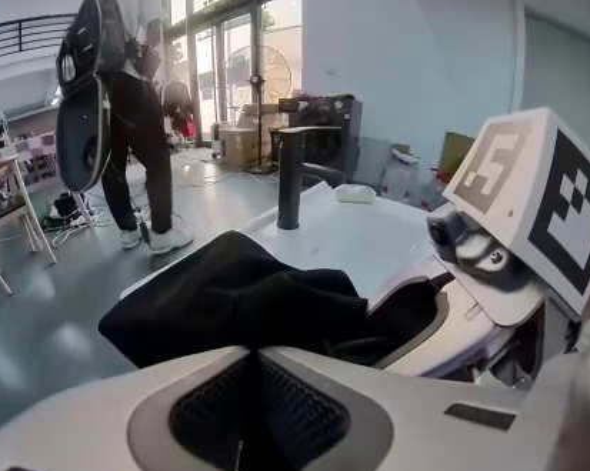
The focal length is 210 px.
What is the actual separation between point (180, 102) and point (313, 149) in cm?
313.6

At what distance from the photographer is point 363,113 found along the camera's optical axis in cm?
228.6

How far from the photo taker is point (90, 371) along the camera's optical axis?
44.8 centimetres

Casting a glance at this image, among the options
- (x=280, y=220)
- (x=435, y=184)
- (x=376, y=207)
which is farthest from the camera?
(x=435, y=184)

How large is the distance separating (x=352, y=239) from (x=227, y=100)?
3.930 meters

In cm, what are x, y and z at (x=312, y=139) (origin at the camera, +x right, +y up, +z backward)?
(17.5, 89.3, -192.6)

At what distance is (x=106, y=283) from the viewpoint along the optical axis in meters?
0.792

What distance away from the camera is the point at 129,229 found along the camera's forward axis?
108.1cm

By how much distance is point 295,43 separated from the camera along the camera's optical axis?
244.4 centimetres

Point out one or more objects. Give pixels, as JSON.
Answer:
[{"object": "dark backpack", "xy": [82, 137]}, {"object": "black bag", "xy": [232, 296]}]

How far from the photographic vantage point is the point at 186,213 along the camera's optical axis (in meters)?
1.514

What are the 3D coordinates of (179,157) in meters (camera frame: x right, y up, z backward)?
(-1.933, 1.356, -3.218)

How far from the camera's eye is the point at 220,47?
2.900 m

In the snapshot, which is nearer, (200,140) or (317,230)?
(317,230)

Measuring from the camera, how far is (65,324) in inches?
21.69

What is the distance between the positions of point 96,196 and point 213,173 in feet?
4.498

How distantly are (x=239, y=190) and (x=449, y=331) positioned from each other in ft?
6.842

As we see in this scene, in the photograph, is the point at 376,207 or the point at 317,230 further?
the point at 376,207
